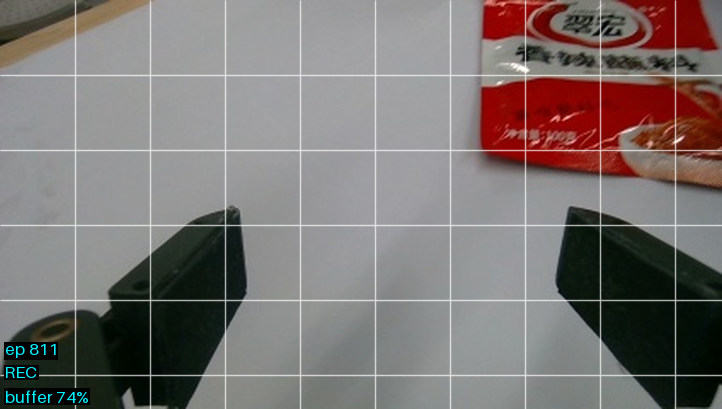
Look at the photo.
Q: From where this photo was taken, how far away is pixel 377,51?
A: 0.281 m
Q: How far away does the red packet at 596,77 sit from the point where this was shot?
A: 0.229 m
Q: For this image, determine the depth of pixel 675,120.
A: 0.201 m
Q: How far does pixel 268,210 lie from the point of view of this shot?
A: 0.203 m
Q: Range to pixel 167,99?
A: 0.262 m
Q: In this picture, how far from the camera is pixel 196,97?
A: 0.261 m
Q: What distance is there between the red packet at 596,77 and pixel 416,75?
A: 0.114 m
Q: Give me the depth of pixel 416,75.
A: 0.262 m
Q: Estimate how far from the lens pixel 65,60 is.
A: 0.297 m
